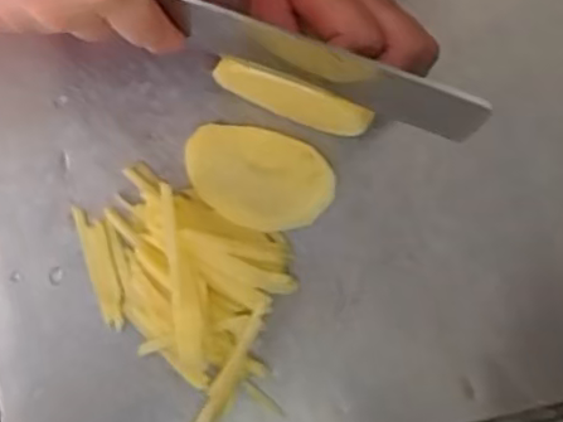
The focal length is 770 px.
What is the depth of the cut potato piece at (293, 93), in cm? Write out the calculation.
Edges: (214, 67), (368, 129)
Physical span ≈ 8.9 cm
Span in pixels = √((368 - 214)² + (129 - 67)²) = 166 px
Depth = focal length · physical span / span in pixels = 770 · 8.9 / 166 = 41.3 cm
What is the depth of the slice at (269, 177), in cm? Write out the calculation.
Edges: (184, 154), (334, 197)
Physical span ≈ 8.8 cm
Span in pixels = √((334 - 184)² + (197 - 154)²) = 156 px
Depth = focal length · physical span / span in pixels = 770 · 8.8 / 156 = 43.4 cm
